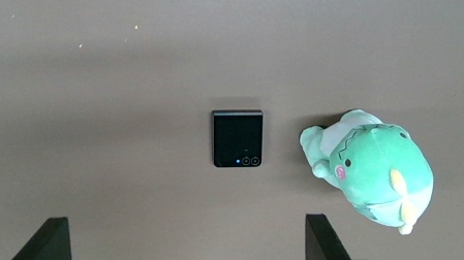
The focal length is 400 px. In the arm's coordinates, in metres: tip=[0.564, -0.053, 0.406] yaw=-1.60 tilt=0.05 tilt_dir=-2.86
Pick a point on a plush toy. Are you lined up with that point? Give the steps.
Plush toy: pixel (376, 168)
Going straight down, the gripper lands at: (198, 71)
Offset right in the image ≈ 0.185 m
Offset up in the image ≈ -0.079 m
Image right, in the arm's axes = (cos(yaw), sin(yaw)) = (cos(-1.60), sin(-1.60)) = (-0.029, -1.000)
Image up, in the arm's axes = (-sin(yaw), cos(yaw)) = (1.000, -0.029)
Move = offset right × image right + offset up × image up = 0.185 × (-0.029, -1.000) + (-0.079) × (1.000, -0.029) = (-0.084, -0.183) m
New position = tip + move = (0.564, -0.053) + (-0.084, -0.183) = (0.480, -0.236) m
Distance to move = √((-0.084)² + (-0.183)²) = 0.201 m
Lined up (within 0.02 m)? 0.201 ≥ 0.02, so no
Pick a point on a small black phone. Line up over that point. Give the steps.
Small black phone: pixel (237, 137)
Going straight down, the gripper lands at: (198, 71)
Offset right in the image ≈ 0.053 m
Offset up in the image ≈ -0.094 m
Image right, in the arm's axes = (cos(yaw), sin(yaw)) = (cos(-1.60), sin(-1.60)) = (-0.029, -1.000)
Image up, in the arm's axes = (-sin(yaw), cos(yaw)) = (1.000, -0.029)
Move = offset right × image right + offset up × image up = 0.053 × (-0.029, -1.000) + (-0.094) × (1.000, -0.029) = (-0.096, -0.050) m
New position = tip + move = (0.564, -0.053) + (-0.096, -0.050) = (0.468, -0.103) m
Distance to move = √((-0.096)² + (-0.050)²) = 0.108 m
Lined up already (within 0.02 m)? 0.108 ≥ 0.02, so no
